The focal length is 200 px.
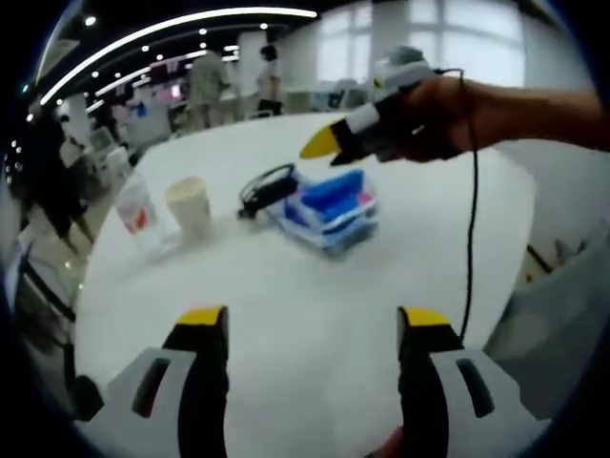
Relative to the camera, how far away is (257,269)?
253 millimetres

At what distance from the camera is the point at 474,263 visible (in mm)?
258

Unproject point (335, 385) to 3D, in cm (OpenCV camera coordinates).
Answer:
(2.2, 15.3, 14.8)

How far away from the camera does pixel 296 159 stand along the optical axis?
20.49 inches

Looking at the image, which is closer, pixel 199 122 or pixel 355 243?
pixel 355 243

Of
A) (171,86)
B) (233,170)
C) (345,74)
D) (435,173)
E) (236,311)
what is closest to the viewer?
(236,311)

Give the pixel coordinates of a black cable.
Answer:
(267, 189)

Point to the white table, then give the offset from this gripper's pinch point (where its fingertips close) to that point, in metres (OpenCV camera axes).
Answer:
[315, 305], offset (0.006, 0.040, 0.093)

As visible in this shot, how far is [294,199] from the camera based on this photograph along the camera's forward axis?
0.303 m

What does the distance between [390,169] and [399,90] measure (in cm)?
36.1

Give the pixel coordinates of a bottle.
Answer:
(141, 215)

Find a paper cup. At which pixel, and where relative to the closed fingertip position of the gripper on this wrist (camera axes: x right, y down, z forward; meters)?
[190,203], offset (-0.168, -0.081, 0.123)

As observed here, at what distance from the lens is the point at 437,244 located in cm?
29.4

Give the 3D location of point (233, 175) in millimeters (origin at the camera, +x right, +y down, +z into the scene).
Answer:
(-189, -121, 452)

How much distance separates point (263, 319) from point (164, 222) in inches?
10.95

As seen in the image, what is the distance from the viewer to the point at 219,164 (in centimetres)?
50.3

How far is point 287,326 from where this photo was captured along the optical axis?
0.646 ft

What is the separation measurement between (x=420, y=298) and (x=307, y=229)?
18.6 centimetres

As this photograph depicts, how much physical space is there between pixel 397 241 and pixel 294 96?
3.189 metres

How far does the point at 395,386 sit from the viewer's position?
0.141m

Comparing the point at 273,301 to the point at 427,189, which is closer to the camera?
the point at 273,301
